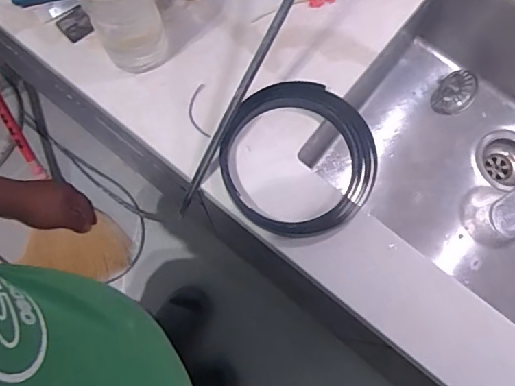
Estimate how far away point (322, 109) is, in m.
0.585
